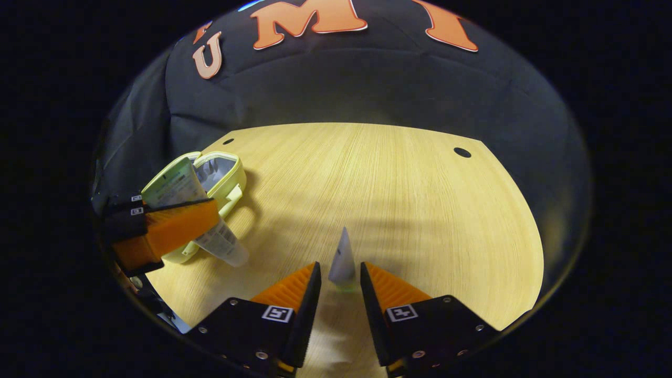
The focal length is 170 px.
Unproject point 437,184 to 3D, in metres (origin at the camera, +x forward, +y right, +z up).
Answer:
(0.287, 0.197, 0.022)

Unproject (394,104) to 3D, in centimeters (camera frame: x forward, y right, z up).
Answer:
(41.4, 17.4, 30.6)

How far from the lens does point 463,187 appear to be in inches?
10.76

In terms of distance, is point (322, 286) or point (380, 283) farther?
point (322, 286)

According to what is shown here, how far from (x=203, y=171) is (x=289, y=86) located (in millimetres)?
395

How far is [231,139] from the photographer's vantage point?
58.0 cm

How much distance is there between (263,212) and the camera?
0.280 meters

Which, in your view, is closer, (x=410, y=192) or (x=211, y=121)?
(x=410, y=192)

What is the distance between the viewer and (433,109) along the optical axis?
0.384m

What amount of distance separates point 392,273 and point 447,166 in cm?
29.7

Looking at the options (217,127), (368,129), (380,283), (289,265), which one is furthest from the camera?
(217,127)

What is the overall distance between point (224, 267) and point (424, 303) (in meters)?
0.270

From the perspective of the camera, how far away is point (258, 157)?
1.414 ft

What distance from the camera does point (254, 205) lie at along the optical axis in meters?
0.294

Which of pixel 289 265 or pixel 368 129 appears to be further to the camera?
pixel 368 129

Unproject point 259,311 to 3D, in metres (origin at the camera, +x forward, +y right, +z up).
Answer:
(0.063, -0.042, -0.072)

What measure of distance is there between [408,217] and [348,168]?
0.556ft

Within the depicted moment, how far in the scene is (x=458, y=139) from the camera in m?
0.413

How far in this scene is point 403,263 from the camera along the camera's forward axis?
192 mm

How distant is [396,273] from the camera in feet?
0.600

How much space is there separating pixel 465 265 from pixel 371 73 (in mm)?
532

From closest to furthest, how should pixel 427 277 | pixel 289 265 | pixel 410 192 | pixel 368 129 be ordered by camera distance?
pixel 427 277, pixel 289 265, pixel 410 192, pixel 368 129

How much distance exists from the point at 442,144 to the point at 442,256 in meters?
0.367
